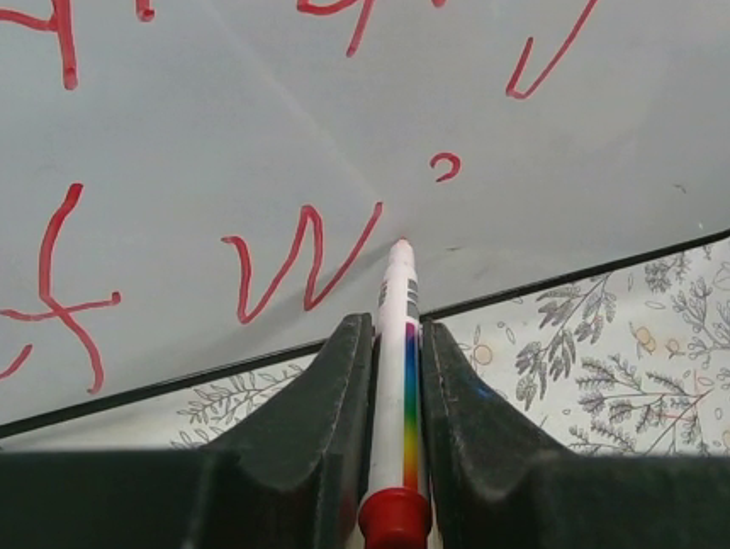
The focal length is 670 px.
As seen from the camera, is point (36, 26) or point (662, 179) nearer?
point (36, 26)

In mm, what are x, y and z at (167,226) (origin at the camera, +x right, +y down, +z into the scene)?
(-51, -12, 176)

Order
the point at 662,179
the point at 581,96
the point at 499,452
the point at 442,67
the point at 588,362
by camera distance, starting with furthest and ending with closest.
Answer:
the point at 588,362
the point at 662,179
the point at 581,96
the point at 442,67
the point at 499,452

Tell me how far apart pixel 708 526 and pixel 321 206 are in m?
0.17

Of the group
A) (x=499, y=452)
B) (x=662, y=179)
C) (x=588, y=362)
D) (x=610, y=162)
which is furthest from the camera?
(x=588, y=362)

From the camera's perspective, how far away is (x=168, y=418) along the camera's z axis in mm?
240

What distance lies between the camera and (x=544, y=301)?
1.053 feet

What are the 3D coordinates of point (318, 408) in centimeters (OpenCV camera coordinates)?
(-0.6, 1.9, 9.3)

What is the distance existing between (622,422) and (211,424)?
192 millimetres

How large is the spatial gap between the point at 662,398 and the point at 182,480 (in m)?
0.34

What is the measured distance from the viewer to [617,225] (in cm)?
26.5

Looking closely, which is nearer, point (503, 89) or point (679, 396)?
point (503, 89)

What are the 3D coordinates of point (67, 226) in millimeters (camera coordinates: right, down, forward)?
(-71, -12, 163)

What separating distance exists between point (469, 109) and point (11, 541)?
17.2 centimetres

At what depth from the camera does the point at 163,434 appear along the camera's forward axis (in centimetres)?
23.8

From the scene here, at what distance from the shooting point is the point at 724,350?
35.6cm

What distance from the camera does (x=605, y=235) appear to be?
0.27 meters

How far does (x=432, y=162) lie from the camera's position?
198 mm

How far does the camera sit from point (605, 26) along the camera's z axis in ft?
0.60

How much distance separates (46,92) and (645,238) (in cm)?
23.9

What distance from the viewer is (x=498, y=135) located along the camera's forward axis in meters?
0.20

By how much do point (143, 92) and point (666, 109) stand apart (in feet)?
0.56

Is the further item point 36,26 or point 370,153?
point 370,153
